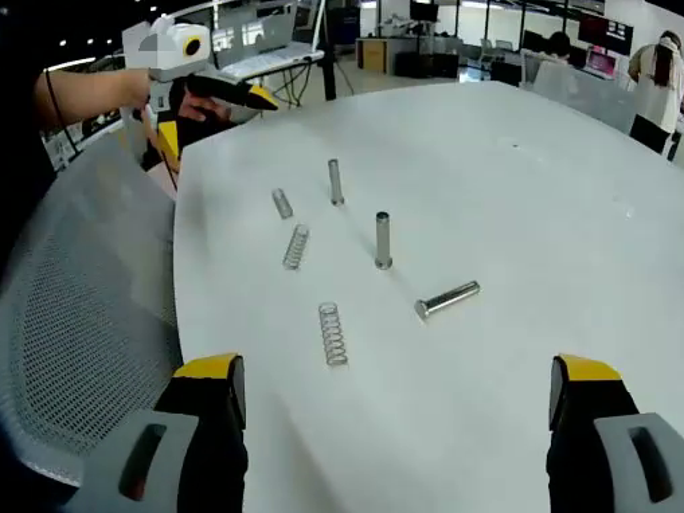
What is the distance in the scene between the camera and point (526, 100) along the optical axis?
0.809 m

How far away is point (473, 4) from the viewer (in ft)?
10.160

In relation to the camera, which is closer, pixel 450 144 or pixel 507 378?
pixel 507 378

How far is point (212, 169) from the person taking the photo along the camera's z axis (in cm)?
52.6

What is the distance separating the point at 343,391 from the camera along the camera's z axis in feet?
0.634

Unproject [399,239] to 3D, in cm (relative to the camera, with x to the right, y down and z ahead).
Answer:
(6.3, -1.8, 30.5)

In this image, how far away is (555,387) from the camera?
65 millimetres

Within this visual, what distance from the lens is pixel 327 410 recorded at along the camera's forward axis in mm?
184

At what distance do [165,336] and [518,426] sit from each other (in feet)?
1.103

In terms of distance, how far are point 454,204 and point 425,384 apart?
239mm

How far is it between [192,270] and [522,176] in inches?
19.51

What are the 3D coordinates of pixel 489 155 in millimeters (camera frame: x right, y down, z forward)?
(265, -184, 443)

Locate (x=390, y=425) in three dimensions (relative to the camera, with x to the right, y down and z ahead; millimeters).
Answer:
(28, 117, 169)

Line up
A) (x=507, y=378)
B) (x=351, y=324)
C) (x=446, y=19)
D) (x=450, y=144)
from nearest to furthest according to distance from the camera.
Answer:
1. (x=507, y=378)
2. (x=351, y=324)
3. (x=450, y=144)
4. (x=446, y=19)

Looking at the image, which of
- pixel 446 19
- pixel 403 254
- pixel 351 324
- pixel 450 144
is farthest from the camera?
pixel 446 19

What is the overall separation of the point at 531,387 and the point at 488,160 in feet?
1.299

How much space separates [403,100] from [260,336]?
32.21 inches

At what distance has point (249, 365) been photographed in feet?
0.710

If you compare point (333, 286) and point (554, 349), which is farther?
point (333, 286)

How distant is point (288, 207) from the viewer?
1.235 ft

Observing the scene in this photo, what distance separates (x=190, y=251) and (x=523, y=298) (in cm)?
38.6

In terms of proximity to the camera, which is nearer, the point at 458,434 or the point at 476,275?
the point at 458,434

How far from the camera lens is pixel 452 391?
0.179m
